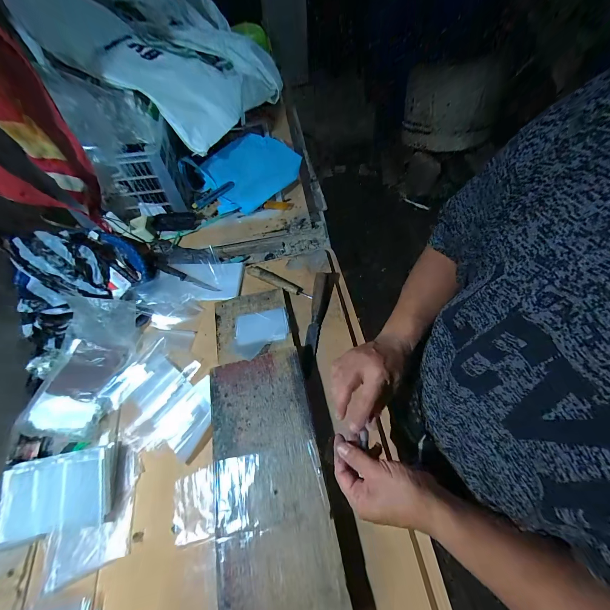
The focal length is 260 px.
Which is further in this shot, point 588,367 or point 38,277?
point 38,277

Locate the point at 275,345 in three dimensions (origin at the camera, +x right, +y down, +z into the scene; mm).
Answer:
(-62, 85, 556)

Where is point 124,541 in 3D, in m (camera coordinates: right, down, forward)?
(-0.305, 0.398, 0.447)

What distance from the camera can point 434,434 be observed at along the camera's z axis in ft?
1.11

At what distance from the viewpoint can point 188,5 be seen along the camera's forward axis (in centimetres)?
84.1

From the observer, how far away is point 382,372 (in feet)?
1.13

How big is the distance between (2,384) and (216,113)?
0.76 m

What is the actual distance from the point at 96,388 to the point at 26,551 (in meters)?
0.27

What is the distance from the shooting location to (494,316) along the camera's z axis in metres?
0.26

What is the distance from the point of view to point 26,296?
56.7 cm

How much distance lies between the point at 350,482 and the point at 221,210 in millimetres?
682

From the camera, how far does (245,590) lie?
36.8cm

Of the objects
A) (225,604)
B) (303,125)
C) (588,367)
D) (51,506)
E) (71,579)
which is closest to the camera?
(588,367)

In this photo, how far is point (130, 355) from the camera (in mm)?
602

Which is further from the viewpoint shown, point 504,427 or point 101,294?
point 101,294

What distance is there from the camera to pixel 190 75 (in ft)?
2.09

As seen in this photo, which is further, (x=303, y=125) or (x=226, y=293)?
(x=303, y=125)

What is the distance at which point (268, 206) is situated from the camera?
0.72m

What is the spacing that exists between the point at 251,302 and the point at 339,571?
1.565 ft

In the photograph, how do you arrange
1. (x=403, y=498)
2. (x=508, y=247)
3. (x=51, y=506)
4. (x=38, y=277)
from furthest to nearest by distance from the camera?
(x=38, y=277) > (x=51, y=506) > (x=403, y=498) > (x=508, y=247)

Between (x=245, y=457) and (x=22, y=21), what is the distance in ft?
3.16

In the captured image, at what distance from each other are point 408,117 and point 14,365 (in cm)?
170.5

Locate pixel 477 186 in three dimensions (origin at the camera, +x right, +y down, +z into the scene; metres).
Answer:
(0.210, -0.144, 0.322)
